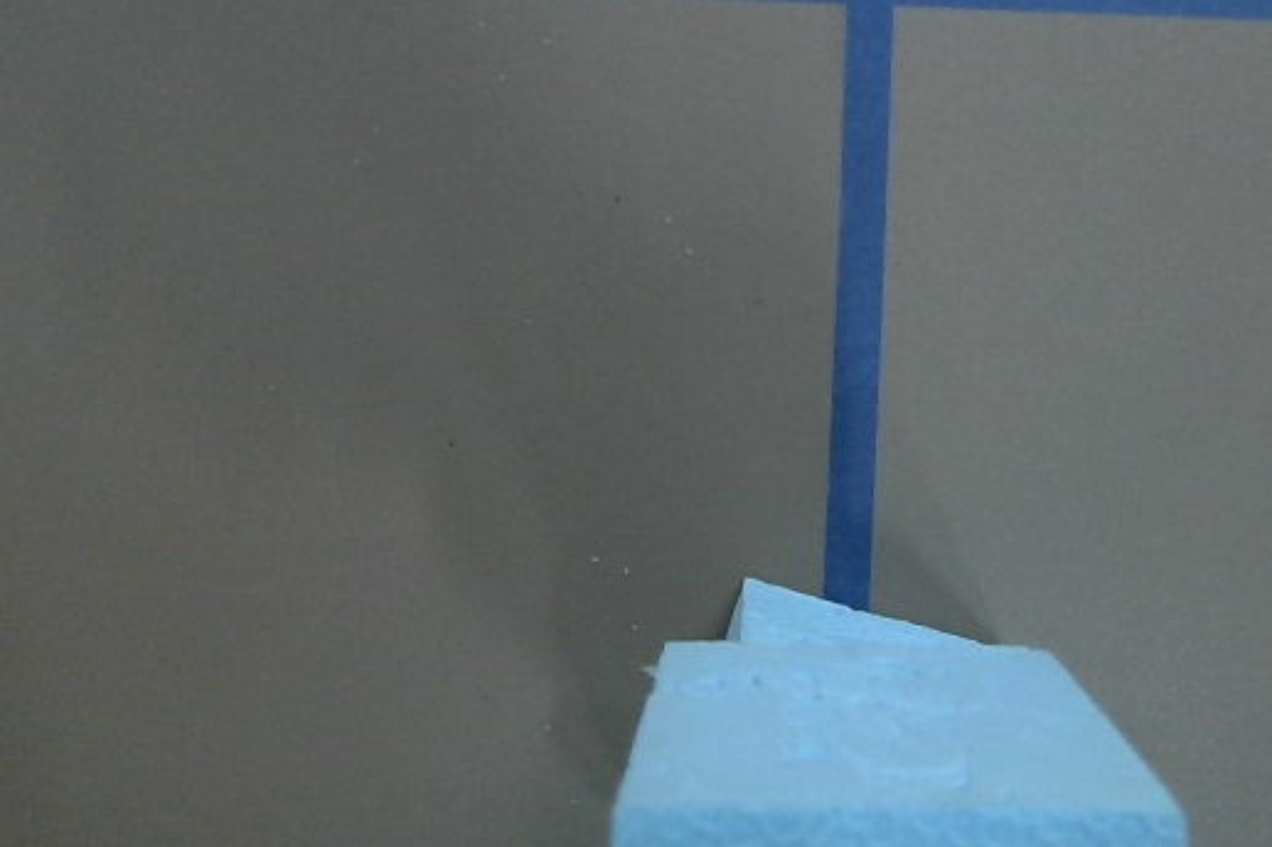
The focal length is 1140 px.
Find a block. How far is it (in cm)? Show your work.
Location: (791, 759)
Edges: (631, 758), (1137, 758)
Span in pixels = 1137 - 631 = 506 px
Physical span ≈ 5.2 cm
Depth = focal length × physical span / span in pixels = 1140 × 5.2 / 506 = 11.7 cm
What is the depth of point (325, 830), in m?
0.240
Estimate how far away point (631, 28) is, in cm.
23.9
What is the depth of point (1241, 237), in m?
0.241
